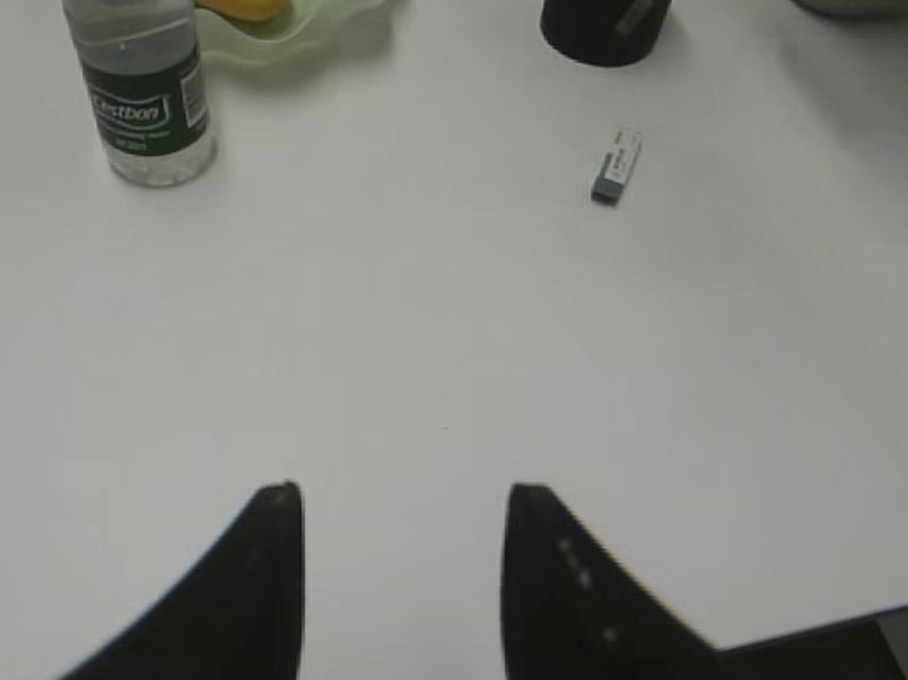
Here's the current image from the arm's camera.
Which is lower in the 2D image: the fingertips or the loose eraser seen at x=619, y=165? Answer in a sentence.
The fingertips are lower in the 2D image.

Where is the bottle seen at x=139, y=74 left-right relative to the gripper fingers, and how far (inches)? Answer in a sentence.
Measured sideways from the fingers, the position of the bottle seen at x=139, y=74 is 5.0 inches to the left.

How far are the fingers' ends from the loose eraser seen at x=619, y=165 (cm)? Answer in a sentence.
From the fingertips, the distance to the loose eraser seen at x=619, y=165 comes to 43.7 centimeters.

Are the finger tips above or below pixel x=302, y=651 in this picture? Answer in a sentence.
In the picture, the finger tips are above pixel x=302, y=651.

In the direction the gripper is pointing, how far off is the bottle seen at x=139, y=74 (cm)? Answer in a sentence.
The gripper's remaining advance to be level with the bottle seen at x=139, y=74 is 33.2 centimeters.

